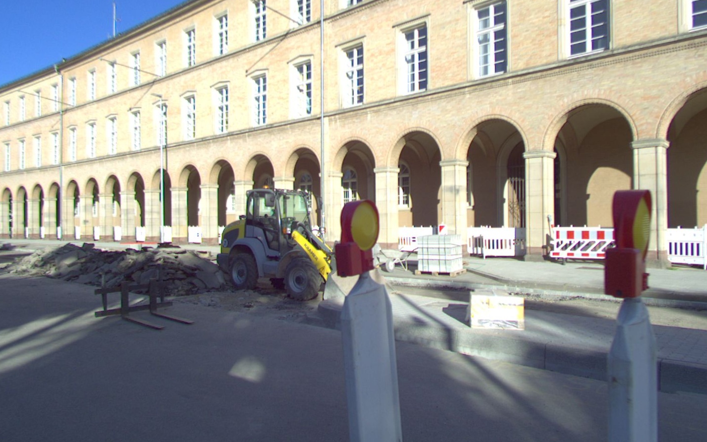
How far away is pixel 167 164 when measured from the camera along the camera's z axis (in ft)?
97.7

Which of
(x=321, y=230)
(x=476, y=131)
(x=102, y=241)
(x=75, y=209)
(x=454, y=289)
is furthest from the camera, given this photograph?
(x=75, y=209)

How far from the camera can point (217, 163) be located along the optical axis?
26.9 meters

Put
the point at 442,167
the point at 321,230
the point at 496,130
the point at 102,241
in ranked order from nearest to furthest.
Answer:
the point at 321,230 → the point at 496,130 → the point at 442,167 → the point at 102,241

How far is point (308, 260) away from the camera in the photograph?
10.3 meters

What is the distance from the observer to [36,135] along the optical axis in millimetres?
41121

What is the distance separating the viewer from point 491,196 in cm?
1992

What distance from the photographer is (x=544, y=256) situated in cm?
1546

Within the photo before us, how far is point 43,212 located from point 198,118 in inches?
1150

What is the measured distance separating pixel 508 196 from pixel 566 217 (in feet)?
8.15

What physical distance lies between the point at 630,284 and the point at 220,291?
355 inches

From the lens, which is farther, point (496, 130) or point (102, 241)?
point (102, 241)

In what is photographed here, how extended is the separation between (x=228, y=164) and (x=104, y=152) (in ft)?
46.1

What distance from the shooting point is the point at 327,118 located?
21471mm

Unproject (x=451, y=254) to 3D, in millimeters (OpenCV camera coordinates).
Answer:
(2596, 871, 13256)

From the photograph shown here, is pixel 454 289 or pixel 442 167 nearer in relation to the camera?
pixel 454 289

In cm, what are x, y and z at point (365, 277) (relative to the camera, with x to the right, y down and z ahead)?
(26, 118, 1071)

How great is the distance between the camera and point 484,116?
16.8 meters

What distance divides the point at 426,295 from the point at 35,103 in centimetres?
4347

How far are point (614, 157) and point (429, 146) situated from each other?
7.22 metres

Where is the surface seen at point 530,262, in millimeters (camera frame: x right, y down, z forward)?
(5506, 1263, 15615)

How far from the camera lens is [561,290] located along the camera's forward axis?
11.1m

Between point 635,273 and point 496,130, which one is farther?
point 496,130
